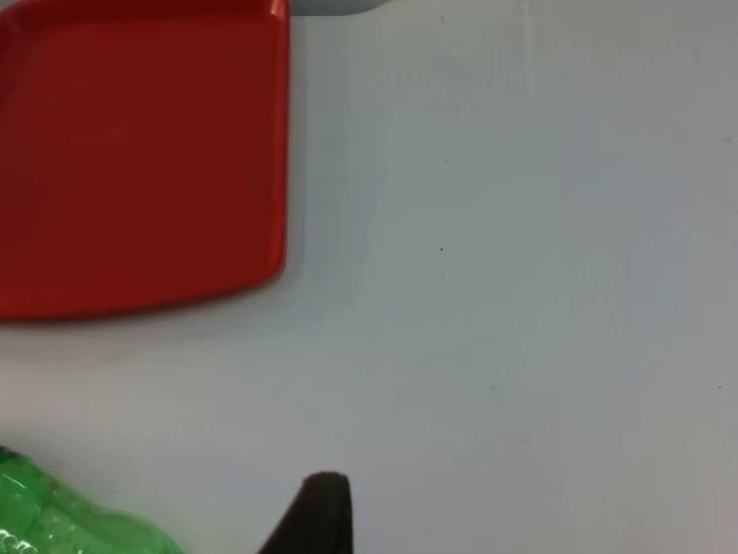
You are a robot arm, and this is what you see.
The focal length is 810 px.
1. Which one is deeper in the image, the point at x=344, y=406 or the large bottle near x=55, y=542? Answer in a sentence.
The point at x=344, y=406 is more distant.
2. Depth of the tray near x=123, y=137 from the viewer? In inches, please. Tell me briefly.
About 24.4 inches.
3. Say which is more distant from the camera: the point at x=605, y=9 or the point at x=589, y=441. Answer in a sentence.
The point at x=605, y=9 sits farther back.
4. Can you estimate how far the tray near x=123, y=137 is from the large bottle near x=55, y=542? In inches, please. Tell me briefly.
About 13.5 inches, straight-line.
